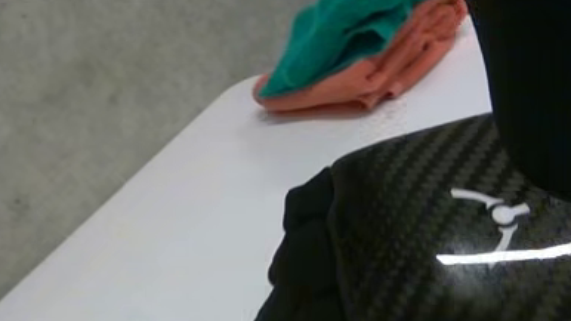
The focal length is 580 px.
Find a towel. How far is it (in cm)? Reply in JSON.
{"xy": [376, 79], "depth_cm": 58.6}
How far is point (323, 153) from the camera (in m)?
0.582
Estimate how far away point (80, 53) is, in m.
0.799
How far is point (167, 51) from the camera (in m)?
0.916
